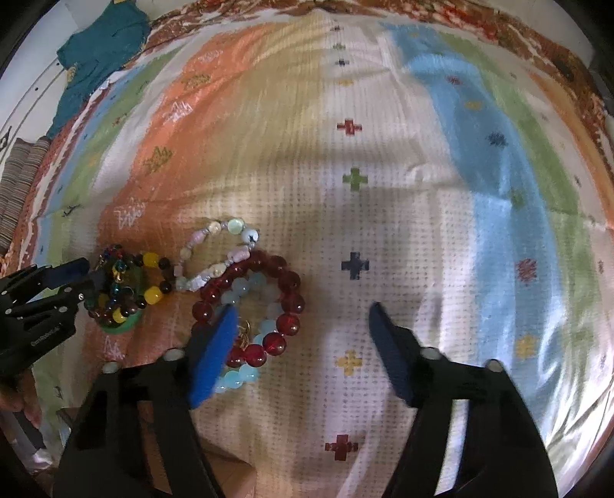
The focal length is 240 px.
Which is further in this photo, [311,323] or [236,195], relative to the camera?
[236,195]

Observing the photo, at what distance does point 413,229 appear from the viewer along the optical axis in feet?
0.449

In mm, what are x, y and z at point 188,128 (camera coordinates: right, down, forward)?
(-122, -126, 197)

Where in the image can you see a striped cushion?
(19, 184)

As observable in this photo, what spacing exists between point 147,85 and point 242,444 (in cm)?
48.5

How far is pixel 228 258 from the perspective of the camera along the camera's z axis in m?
0.141

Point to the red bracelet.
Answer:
(286, 303)

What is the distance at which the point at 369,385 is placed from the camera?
11.7cm

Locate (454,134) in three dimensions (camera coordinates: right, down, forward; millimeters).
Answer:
(129, -102, 159)

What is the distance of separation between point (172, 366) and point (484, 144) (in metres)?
0.263

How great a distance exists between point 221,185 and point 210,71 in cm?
21.6

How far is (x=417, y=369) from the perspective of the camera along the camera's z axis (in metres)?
0.069

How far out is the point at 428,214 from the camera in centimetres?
13.8

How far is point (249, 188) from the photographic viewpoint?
0.158m

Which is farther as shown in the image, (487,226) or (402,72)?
(402,72)

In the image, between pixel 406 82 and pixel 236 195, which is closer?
pixel 236 195

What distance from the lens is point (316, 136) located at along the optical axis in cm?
16.7

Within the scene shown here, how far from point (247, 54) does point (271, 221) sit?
270 millimetres

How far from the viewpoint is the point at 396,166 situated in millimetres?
150
